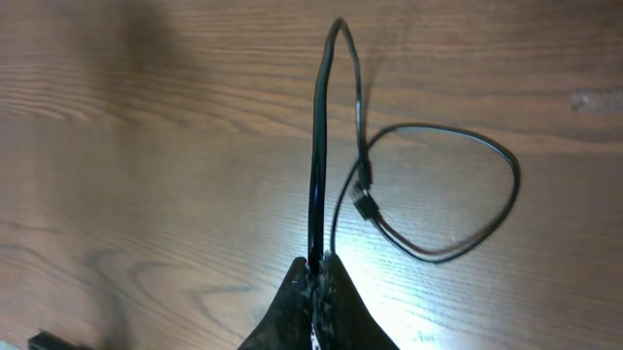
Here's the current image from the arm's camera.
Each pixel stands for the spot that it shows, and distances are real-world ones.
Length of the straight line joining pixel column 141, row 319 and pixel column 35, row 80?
I get 0.402m.

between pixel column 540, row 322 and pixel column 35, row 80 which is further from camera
The more distant is pixel column 35, row 80.

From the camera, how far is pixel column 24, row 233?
0.548m from the camera.

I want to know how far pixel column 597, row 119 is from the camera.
Its depth is about 0.234m.

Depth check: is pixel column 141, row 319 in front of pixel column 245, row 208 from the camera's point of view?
No.

